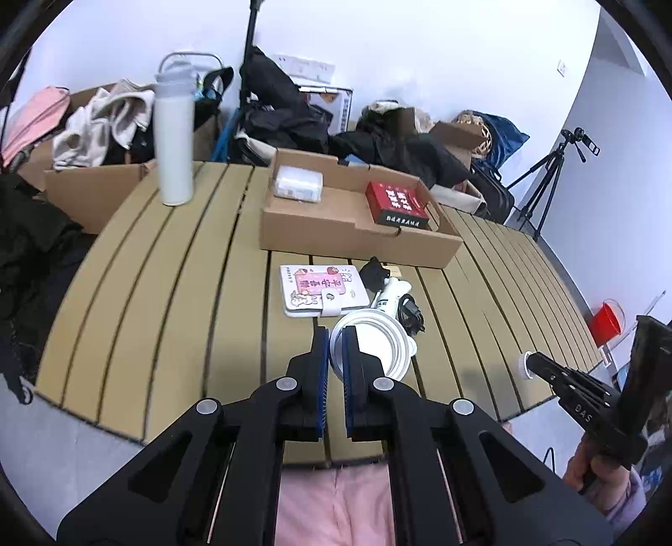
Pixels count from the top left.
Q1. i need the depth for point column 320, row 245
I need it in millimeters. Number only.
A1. 356

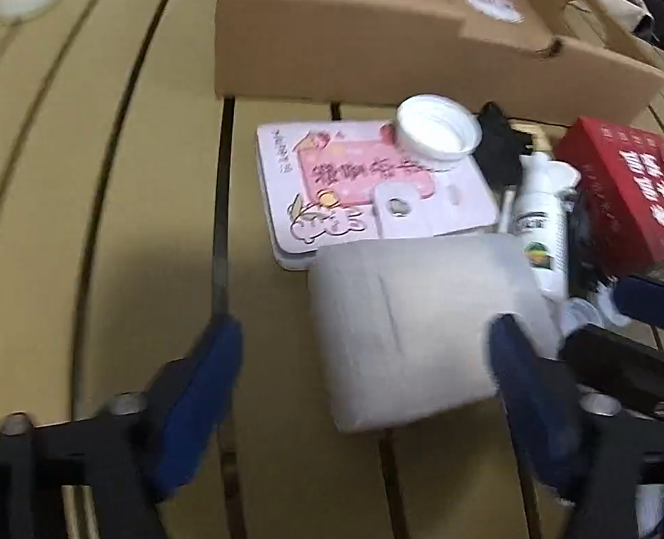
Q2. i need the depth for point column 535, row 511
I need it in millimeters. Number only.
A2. 147

